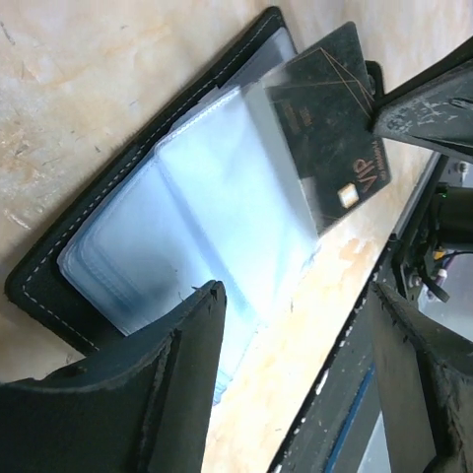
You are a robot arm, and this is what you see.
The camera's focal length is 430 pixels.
[request] How far am I from the dark card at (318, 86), measured at the fingertips?
A: 74.0 centimetres
B: 36.1 centimetres
C: 17.7 centimetres
D: 8.6 centimetres
[reply] D
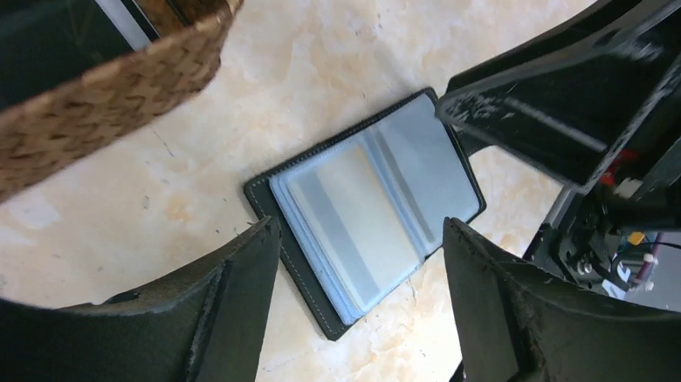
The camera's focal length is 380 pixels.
[request] How far am I from the wicker tray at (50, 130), measured at the fingertips?
A: 5.2 centimetres
B: 2.5 centimetres
C: 22.9 centimetres
D: 10.9 centimetres
[reply] D
